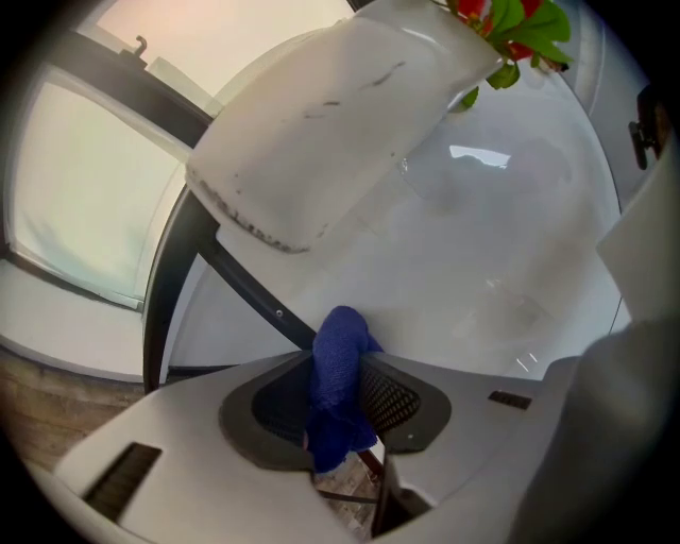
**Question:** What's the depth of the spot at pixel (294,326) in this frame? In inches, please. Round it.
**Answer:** 5 in

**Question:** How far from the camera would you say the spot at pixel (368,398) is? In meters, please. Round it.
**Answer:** 0.08 m

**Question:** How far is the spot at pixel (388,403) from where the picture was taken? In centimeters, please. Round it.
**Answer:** 6 cm

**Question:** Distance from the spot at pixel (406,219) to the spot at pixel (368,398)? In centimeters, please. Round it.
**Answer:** 12 cm

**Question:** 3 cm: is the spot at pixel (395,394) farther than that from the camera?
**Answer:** Yes

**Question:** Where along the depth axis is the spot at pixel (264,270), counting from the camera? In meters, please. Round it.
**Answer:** 0.12 m

